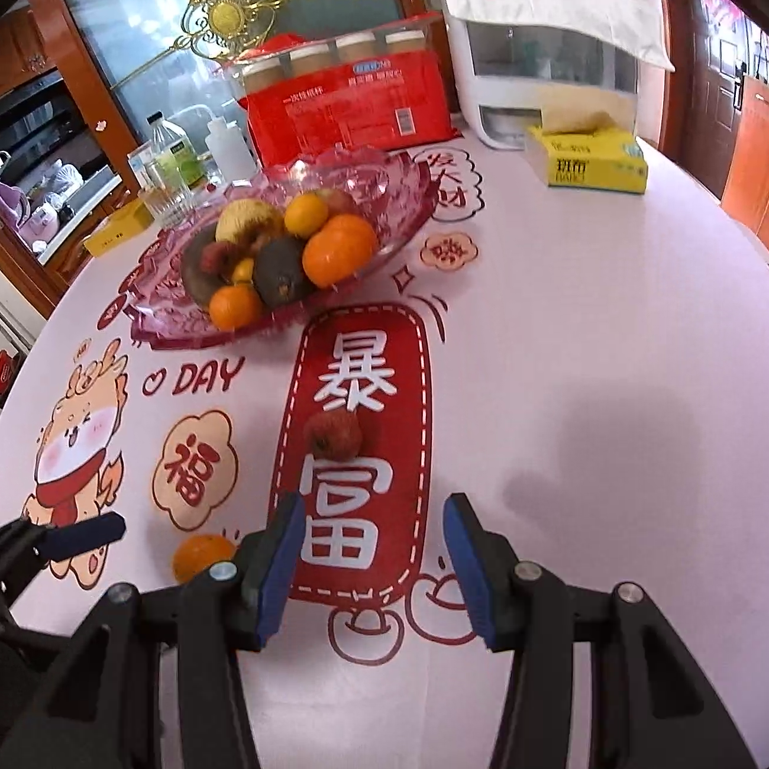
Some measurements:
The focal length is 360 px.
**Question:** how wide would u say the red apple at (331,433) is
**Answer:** 0.032 m

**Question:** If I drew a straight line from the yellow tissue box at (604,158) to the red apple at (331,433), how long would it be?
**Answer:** 0.397 m

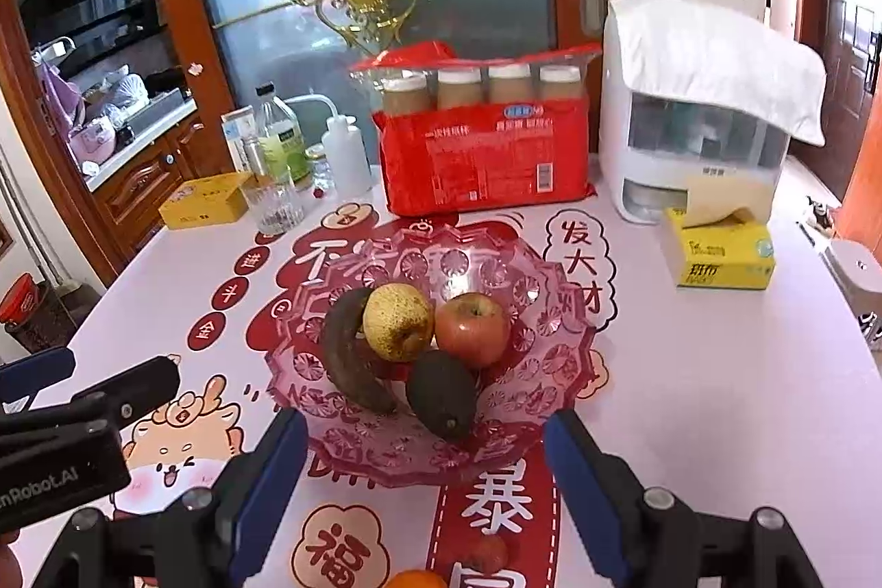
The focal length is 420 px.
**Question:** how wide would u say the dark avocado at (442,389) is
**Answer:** 0.056 m

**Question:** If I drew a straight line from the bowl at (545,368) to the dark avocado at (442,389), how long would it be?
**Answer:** 0.089 m

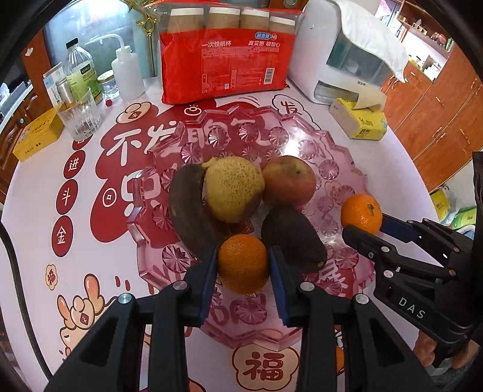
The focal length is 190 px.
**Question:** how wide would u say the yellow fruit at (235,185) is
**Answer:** 0.056 m

